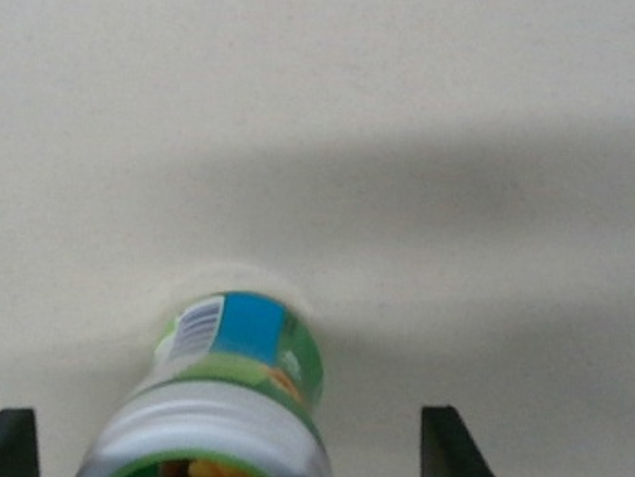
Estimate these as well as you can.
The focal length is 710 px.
Tell me the sideways distance I'd have to cover to line up with the cream tray near <507, 10>.
[1] right: 7 centimeters [2] left: 7 centimeters
1
Please find the distance between the green gum near <211, 470> and the gripper's fingertips. A rough figure will do.
3 centimeters
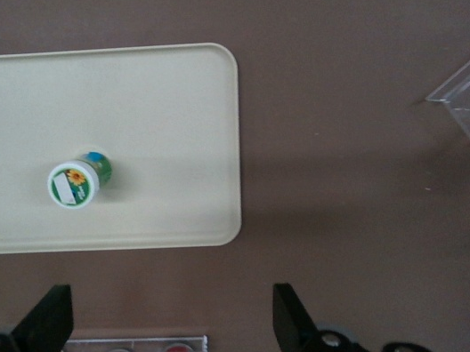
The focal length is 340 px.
Tell me the sideways distance I'd have to cover to line up with the tray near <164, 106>.
[1] left: 3 centimeters [2] right: 3 centimeters
1
